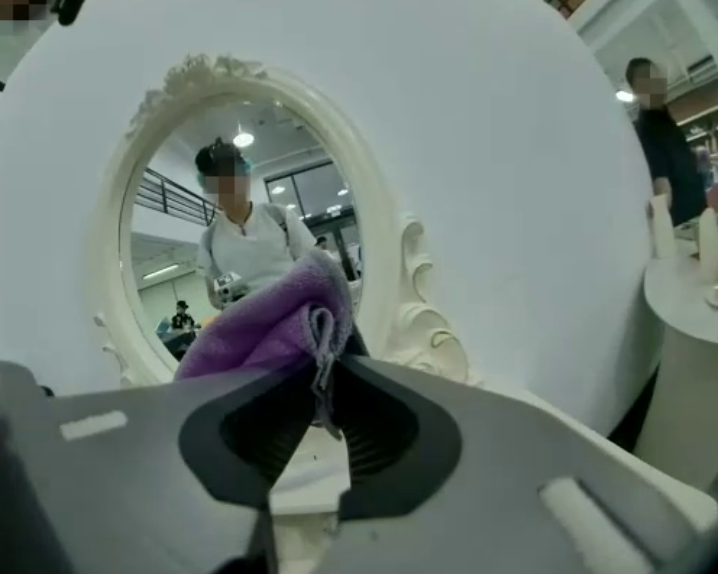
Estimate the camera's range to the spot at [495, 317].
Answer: ~36.3cm
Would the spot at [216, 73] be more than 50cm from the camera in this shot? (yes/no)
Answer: no
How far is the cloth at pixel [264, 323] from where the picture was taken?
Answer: ~10.6cm
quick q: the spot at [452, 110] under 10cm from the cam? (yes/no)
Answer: no
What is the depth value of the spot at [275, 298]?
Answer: ~10.6cm
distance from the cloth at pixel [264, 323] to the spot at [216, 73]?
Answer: ~45.3cm
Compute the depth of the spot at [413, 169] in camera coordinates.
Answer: ~31.0cm
